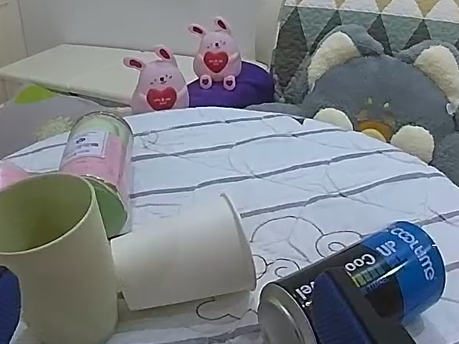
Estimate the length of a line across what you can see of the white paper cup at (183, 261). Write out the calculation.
Actual size: about 5.9 cm
Edge pixels: (172, 217), (193, 301)
Size in the image = sqrt((193 - 172)^2 + (301 - 217)^2) = 87 px
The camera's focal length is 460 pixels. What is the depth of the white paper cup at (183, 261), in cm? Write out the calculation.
Distance = focal length * actual size / size in the image = 460 * 5.9 / 87 = 31.2 cm
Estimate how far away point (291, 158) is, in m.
0.48
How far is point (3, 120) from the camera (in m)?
1.43
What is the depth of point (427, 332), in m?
0.26
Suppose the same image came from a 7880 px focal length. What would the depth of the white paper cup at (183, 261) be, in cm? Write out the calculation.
Distance = focal length * actual size / size in the image = 7880 * 5.9 / 87 = 534.4 cm
